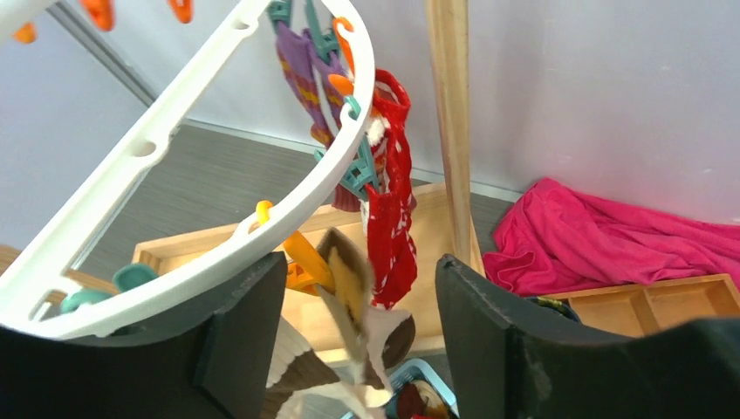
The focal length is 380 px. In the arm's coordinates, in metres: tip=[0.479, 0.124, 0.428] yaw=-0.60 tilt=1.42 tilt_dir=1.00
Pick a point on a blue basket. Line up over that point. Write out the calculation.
Blue basket: at (414, 370)
Going straight down, the gripper lands at: (426, 377)
Error right in the picture ≈ -0.013 m
Error up in the picture ≈ 0.010 m
Picture right, in the arm's axes = (cos(yaw), sin(yaw)) = (cos(-0.60), sin(-0.60)) = (0.825, -0.565)
Picture up, in the arm's axes = (-sin(yaw), cos(yaw)) = (0.565, 0.825)
Move = error right × picture right + error up × picture up = -0.013 × (0.825, -0.565) + 0.010 × (0.565, 0.825) = (-0.005, 0.016) m
New position = tip + move = (0.479, 0.124) + (-0.005, 0.016) = (0.474, 0.140) m
Length of the move = √((-0.005)² + 0.016²) = 0.017 m
Lined up already (within 0.02 m)? 0.017 < 0.02, so yes
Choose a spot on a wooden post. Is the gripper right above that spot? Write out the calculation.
Wooden post: at (448, 76)
Going straight down, the gripper lands at: (426, 377)
Error right in the picture ≈ 0.048 m
Error up in the picture ≈ 0.118 m
Picture right, in the arm's axes = (cos(yaw), sin(yaw)) = (cos(-0.60), sin(-0.60)) = (0.825, -0.565)
Picture up, in the arm's axes = (-sin(yaw), cos(yaw)) = (0.565, 0.825)
Move = error right × picture right + error up × picture up = 0.048 × (0.825, -0.565) + 0.118 × (0.565, 0.825) = (0.106, 0.070) m
New position = tip + move = (0.479, 0.124) + (0.106, 0.070) = (0.585, 0.194) m
Length of the move = √(0.106² + 0.070²) = 0.127 m
Lined up (within 0.02 m)? 0.127 ≥ 0.02, so no
